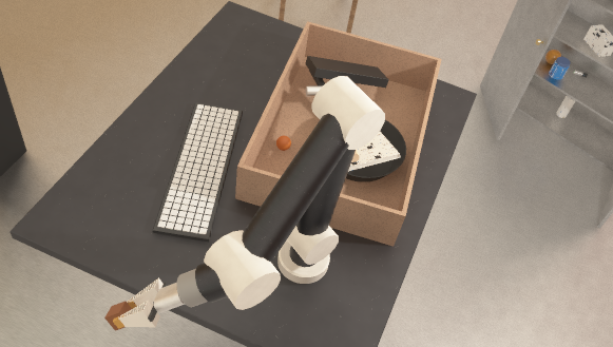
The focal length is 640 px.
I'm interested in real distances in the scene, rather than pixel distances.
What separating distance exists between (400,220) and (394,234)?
55mm

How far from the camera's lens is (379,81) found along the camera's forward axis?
1.781m

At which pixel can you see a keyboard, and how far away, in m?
(198, 173), 1.575 m

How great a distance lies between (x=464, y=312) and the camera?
2.494 meters

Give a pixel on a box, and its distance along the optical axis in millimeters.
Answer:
[346, 69], 1766 millimeters

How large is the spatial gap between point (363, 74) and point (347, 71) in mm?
47

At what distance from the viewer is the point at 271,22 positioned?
2034 millimetres

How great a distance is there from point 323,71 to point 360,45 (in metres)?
0.202

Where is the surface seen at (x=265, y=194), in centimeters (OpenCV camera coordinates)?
(-9.7, 5.0, 151.2)

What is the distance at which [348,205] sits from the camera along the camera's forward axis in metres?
1.456

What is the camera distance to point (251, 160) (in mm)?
1566

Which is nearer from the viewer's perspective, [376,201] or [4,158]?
[376,201]

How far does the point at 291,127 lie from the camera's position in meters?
1.737

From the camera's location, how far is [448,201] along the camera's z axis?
2.865m

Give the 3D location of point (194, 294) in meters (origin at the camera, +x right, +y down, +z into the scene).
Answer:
(-0.185, 0.202, 1.052)

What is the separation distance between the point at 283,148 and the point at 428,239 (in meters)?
1.256

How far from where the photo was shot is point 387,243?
1517 mm
